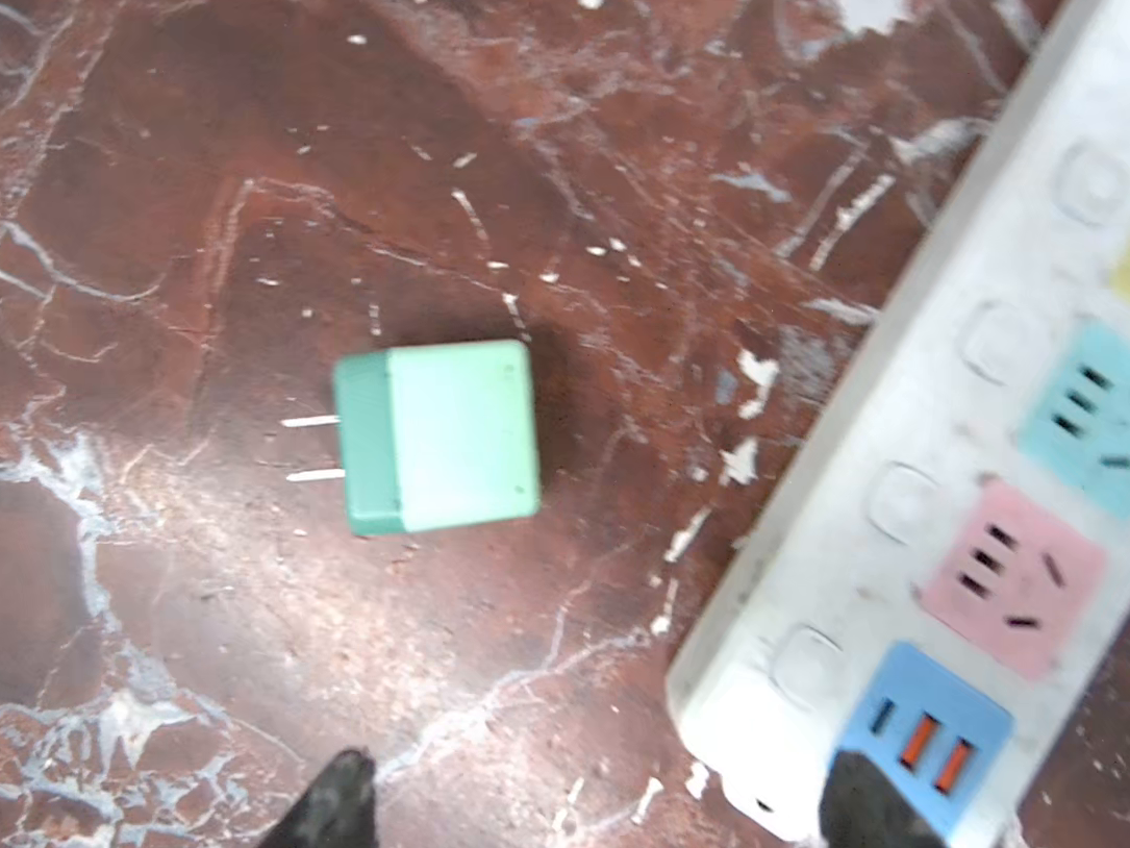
Operator: Would the white power strip mostly fit inside a crop of the image's left half?
Robot: no
Operator: Which of the green plug or the white power strip would come nearer the other if slid leftward in the camera's view?
Robot: the white power strip
